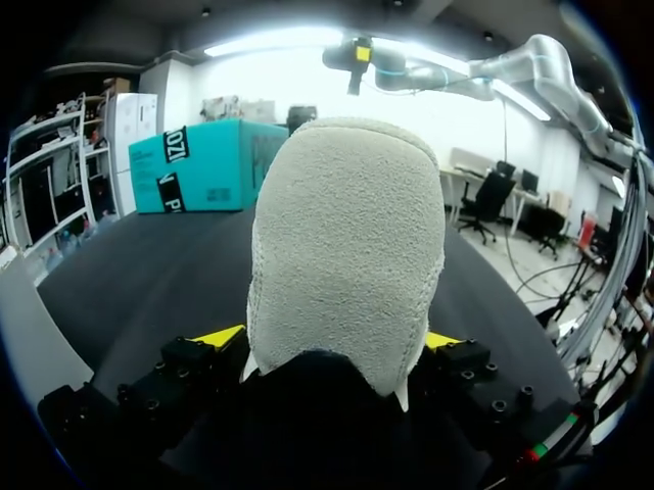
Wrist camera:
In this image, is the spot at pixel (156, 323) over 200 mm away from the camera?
no
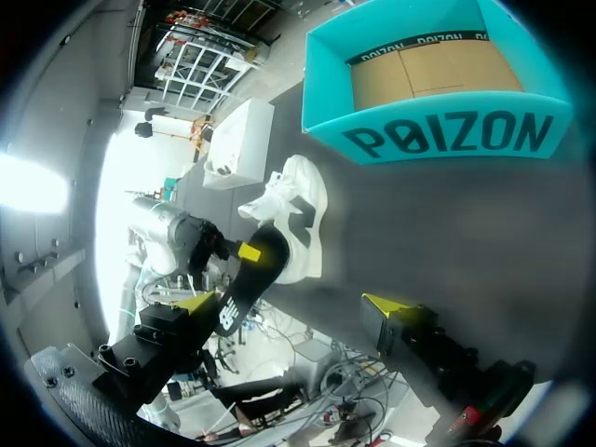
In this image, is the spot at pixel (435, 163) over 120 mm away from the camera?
yes
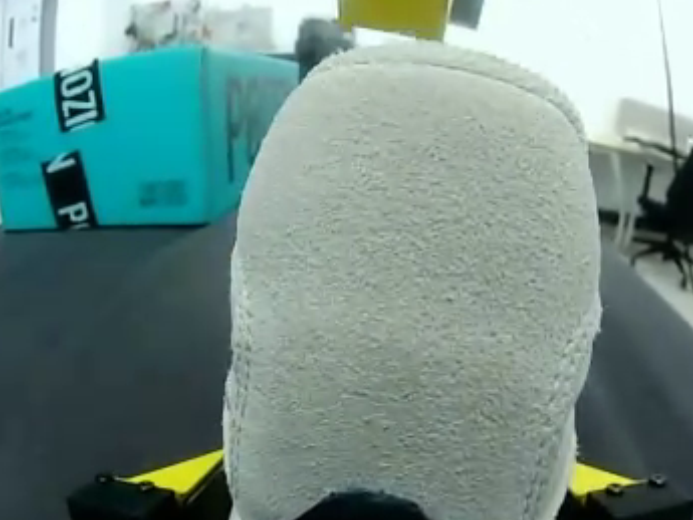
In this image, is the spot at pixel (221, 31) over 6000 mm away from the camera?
no
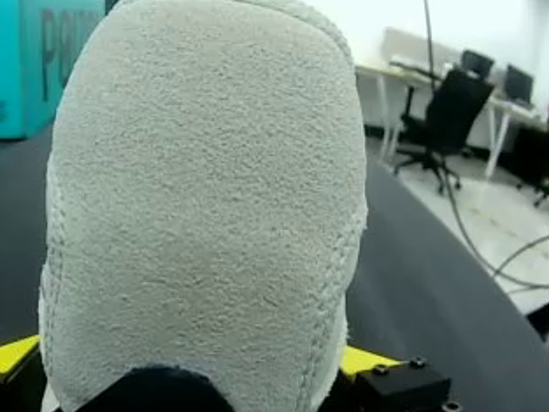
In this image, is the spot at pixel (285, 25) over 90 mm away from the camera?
no
